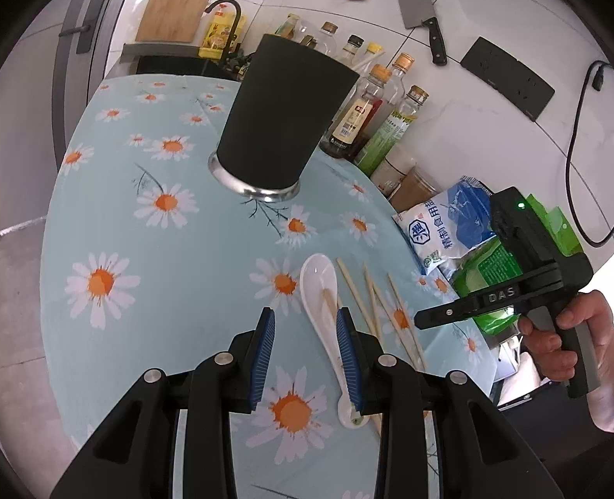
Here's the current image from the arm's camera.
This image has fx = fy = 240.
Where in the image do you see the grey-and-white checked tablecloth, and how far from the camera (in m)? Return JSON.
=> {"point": null, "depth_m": null}
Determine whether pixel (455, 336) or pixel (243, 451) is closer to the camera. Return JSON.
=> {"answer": "pixel (243, 451)"}
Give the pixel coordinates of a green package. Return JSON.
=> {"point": [496, 267]}
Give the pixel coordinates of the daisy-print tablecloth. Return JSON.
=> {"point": [150, 248]}
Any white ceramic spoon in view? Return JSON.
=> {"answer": true}
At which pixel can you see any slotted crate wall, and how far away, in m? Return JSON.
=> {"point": null, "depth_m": null}
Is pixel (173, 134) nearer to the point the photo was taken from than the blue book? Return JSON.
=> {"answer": null}
